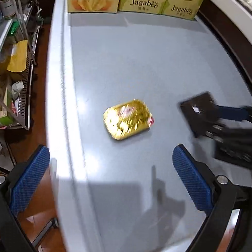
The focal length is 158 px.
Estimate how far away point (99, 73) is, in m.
0.209
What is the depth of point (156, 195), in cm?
14.4
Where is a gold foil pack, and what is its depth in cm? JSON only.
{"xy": [128, 118], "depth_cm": 16.5}
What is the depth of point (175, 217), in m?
0.132
